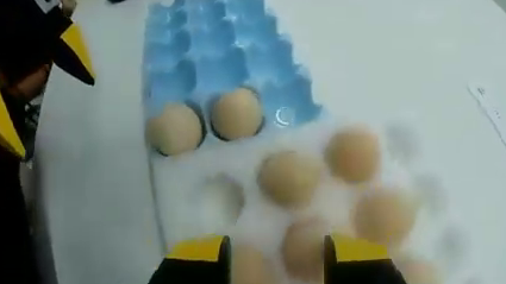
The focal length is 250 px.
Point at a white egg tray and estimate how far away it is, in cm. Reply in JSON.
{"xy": [207, 191], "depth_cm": 16.1}
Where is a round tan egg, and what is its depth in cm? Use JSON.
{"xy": [173, 132], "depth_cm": 16.8}
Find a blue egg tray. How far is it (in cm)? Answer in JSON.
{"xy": [213, 45], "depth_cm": 24.8}
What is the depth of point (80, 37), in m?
0.137
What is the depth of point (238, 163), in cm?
17.4
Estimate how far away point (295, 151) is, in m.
0.181
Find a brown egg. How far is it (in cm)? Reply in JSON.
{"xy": [289, 176], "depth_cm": 15.8}
